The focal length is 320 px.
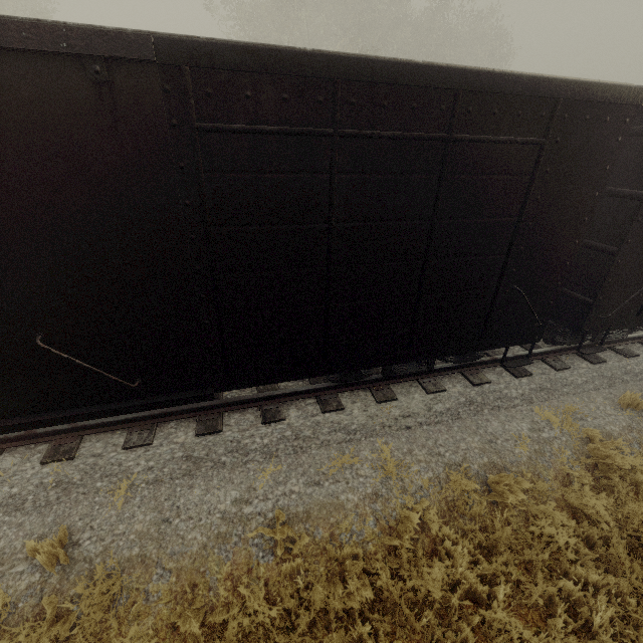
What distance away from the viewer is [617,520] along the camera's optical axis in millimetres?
4555

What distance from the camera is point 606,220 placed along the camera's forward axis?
17.5ft

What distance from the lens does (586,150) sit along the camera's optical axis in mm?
4102

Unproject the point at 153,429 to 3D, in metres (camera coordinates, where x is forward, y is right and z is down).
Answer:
(5.11, -2.67, 1.72)

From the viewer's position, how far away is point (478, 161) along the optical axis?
3.78 meters

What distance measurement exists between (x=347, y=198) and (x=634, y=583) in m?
5.53

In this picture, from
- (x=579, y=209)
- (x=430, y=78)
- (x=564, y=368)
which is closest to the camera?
(x=430, y=78)

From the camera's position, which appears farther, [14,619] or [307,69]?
[14,619]

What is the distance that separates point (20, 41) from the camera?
2248 mm

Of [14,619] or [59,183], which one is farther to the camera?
[14,619]

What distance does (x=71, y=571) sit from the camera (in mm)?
3645

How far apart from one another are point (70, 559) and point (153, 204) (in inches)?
162

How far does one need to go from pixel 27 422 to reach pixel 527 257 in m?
6.75

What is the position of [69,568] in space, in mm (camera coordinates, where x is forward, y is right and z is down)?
(3658, -2864, 2807)

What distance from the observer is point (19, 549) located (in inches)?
148

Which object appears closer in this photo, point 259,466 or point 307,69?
point 307,69

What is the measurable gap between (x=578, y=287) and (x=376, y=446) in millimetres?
4696

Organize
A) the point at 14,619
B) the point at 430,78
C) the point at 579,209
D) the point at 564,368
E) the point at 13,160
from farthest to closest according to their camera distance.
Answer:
the point at 564,368, the point at 579,209, the point at 14,619, the point at 430,78, the point at 13,160

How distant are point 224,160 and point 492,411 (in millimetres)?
5955

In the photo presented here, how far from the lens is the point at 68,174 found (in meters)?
2.78

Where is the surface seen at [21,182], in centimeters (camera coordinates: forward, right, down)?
(272, -253, -118)

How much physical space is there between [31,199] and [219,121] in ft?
5.79

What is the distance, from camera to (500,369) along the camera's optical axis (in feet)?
22.6
